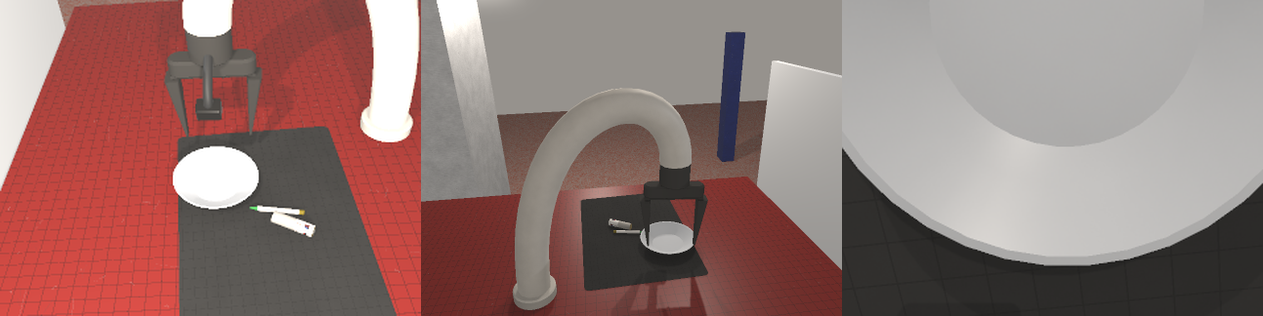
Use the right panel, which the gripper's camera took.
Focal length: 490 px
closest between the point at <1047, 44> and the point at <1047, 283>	the point at <1047, 44>
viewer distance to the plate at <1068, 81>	14.8 centimetres
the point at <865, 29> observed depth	13.7 centimetres
